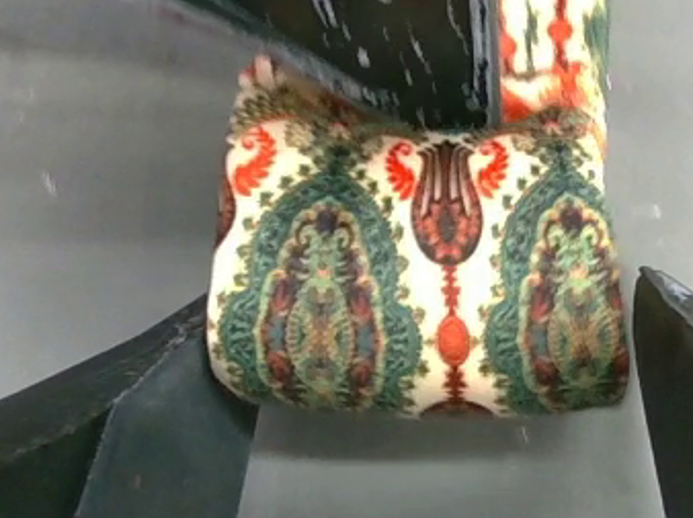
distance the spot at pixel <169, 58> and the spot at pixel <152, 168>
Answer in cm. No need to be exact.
2 cm

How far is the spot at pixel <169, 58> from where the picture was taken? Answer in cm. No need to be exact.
16 cm

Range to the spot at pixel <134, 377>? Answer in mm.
100 mm

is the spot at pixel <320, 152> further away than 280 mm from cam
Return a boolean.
false

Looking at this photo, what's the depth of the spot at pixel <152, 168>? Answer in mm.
161 mm

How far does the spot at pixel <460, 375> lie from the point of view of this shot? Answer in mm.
113 mm

